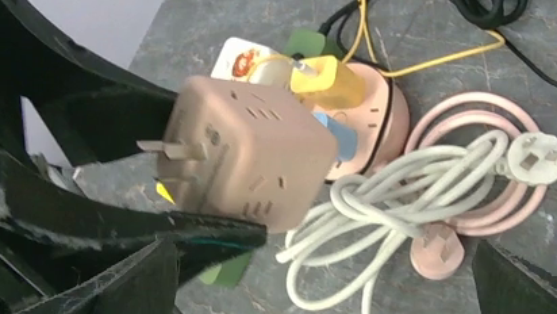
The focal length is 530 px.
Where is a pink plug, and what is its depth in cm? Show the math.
Pixel: (436, 252)
Endpoints: (418, 272), (456, 234)
Apparent size = √((456 - 418)² + (272 - 234)²) = 54 px
True size ≈ 3.8 cm
Distance from the camera = focal length · true size / apparent size = 530 · 3.8 / 54 = 37.3 cm
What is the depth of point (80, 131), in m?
0.24
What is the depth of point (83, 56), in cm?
21.5
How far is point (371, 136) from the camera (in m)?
0.41
